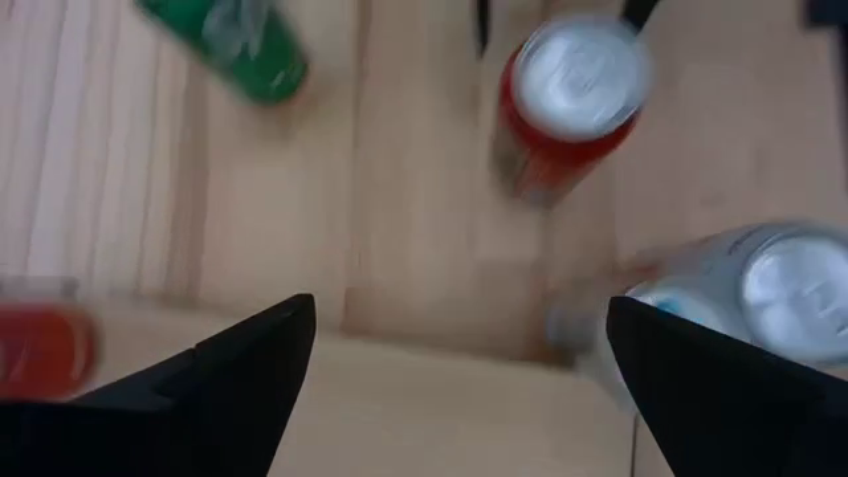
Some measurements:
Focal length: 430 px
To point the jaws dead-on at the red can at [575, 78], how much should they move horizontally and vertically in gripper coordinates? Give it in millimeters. Right 53 mm / up 59 mm
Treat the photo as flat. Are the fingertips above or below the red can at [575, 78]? Below
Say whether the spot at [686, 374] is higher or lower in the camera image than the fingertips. Lower
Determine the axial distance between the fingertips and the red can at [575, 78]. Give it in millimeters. 98 mm
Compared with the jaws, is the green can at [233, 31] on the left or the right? Left
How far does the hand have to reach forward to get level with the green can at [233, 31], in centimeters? 16.9 cm
